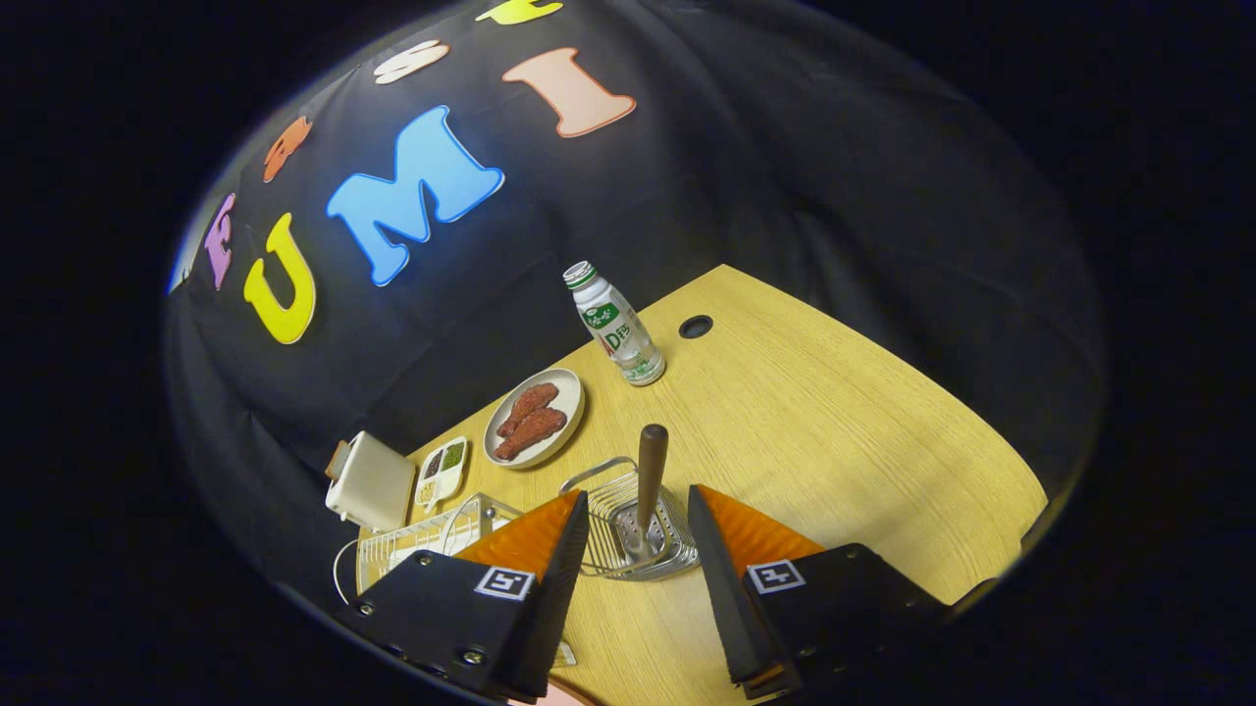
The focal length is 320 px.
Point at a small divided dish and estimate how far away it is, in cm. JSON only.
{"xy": [442, 471], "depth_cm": 50.0}
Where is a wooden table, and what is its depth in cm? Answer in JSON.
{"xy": [834, 441], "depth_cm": 24.5}
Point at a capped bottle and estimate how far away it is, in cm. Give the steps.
Pixel: (618, 326)
Endpoints: (594, 337), (633, 309)
Size in the image = sqrt((633 - 594)**2 + (337 - 309)**2) = 48 px
Real size ~ 5.8 cm
Distance = focal length * real size / size in the image = 320 * 5.8 / 48 = 38.7 cm
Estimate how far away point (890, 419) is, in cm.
22.5
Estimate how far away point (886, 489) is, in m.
0.19
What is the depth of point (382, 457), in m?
0.49
